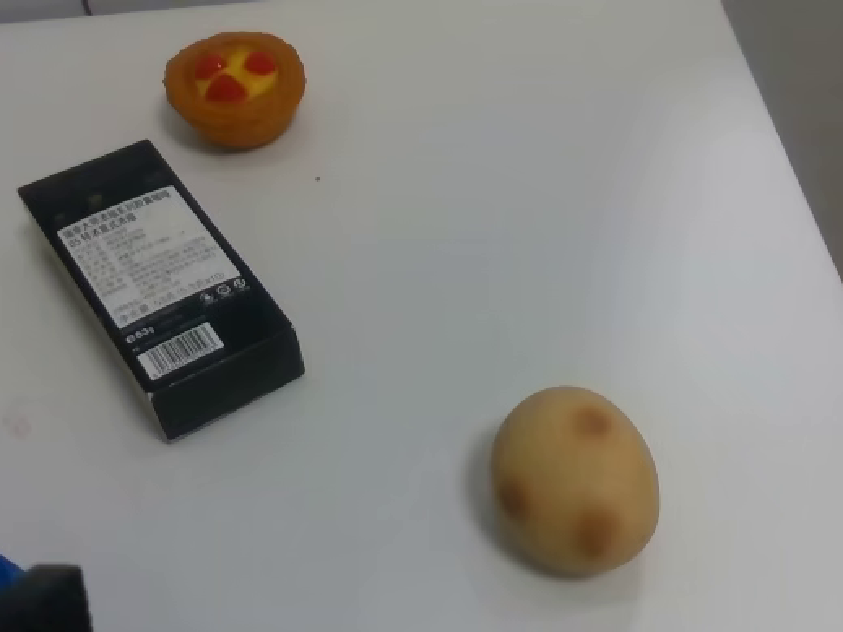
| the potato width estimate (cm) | 6.2 |
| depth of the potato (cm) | 36.6 |
